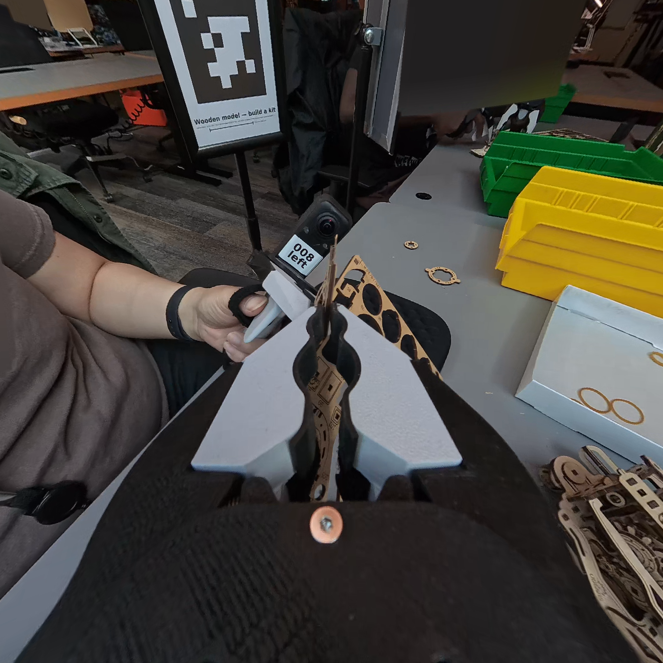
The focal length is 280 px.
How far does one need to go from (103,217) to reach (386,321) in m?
0.556

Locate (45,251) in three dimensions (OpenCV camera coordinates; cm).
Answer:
(-30.9, -8.7, 30.1)

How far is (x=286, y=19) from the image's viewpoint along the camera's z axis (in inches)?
35.35

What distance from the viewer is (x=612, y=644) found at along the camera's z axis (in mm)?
41

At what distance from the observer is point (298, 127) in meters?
1.029

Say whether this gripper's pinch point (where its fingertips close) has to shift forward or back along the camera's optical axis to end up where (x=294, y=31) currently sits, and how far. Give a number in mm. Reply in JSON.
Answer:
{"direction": "forward", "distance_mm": 751}

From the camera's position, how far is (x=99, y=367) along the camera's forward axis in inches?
12.41

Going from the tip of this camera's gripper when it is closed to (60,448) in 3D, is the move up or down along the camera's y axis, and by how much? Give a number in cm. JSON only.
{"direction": "down", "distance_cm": 11.7}

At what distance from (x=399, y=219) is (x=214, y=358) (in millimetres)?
411

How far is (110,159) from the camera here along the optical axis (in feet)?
6.486

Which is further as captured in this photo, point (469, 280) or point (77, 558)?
point (469, 280)

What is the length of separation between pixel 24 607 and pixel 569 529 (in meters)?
0.360

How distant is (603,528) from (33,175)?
2.305 ft

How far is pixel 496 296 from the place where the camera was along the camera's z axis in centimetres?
39.0

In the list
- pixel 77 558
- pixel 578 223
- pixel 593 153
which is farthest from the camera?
pixel 593 153

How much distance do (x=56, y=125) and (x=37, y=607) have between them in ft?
8.728

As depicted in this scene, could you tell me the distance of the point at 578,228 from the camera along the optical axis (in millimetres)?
459

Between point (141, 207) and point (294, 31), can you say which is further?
point (141, 207)

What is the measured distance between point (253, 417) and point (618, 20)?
285.63 inches

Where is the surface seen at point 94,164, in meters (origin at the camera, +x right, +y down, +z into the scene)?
(-1.724, -1.212, 2.023)

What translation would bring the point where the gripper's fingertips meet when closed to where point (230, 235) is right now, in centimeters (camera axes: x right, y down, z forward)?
(-65.0, -60.7, 164.8)

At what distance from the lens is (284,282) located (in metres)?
0.194

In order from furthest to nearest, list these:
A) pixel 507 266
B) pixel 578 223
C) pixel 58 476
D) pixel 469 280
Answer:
pixel 578 223
pixel 469 280
pixel 507 266
pixel 58 476

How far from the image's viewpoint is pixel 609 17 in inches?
160.13

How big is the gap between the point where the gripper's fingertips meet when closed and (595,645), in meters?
0.133

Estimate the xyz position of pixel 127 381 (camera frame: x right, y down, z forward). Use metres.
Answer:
(-0.241, 0.059, 0.329)

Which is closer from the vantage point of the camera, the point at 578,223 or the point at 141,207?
the point at 578,223
